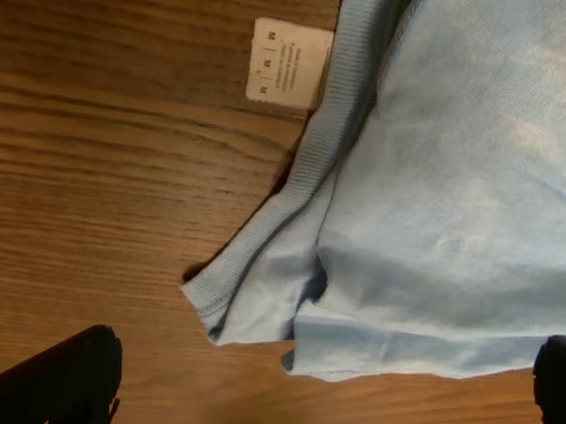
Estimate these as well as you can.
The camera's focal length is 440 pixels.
[request] What width must the gripper clear to close on the small white tag at 292,46?
1) 4 cm 2) 1 cm 3) 2 cm 4) 9 cm
[reply] 3
[request] Which is further off, the small white tag at 292,46 or the grey fabric garment at 535,207?
1) the grey fabric garment 2) the small white tag
[reply] 1
